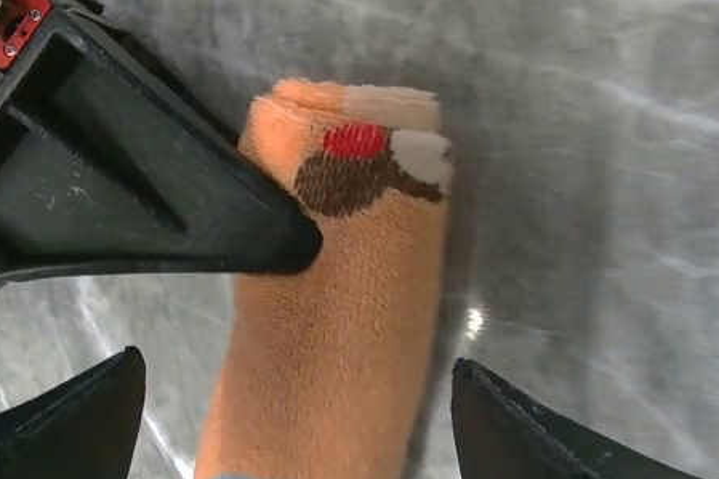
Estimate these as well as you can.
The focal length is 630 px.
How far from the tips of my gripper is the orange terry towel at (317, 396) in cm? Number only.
1.7
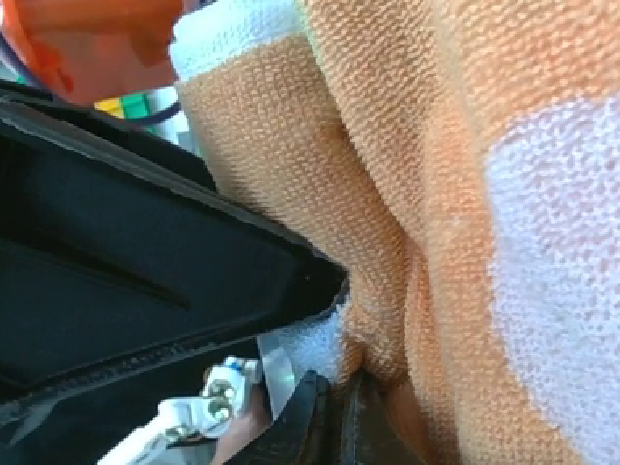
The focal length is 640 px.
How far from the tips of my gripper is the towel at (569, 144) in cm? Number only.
9.1
